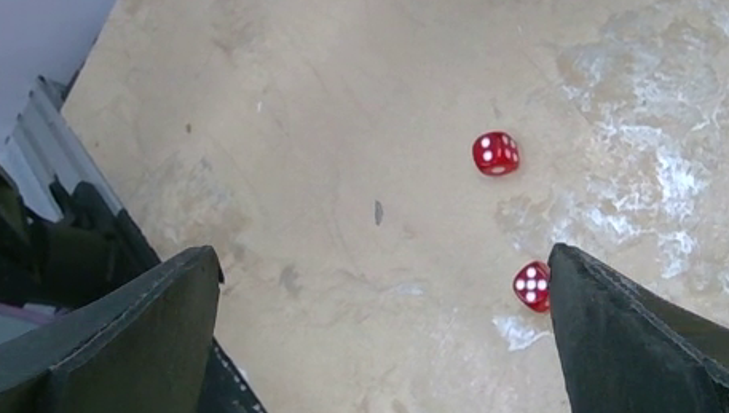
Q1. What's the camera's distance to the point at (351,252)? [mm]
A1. about 413 mm

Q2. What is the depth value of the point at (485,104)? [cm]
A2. about 37.2 cm

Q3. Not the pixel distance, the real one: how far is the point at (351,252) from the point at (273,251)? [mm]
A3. about 68 mm

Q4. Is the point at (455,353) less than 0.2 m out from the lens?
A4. no

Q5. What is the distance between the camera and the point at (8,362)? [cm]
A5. about 8.5 cm

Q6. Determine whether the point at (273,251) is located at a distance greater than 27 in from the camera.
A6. no

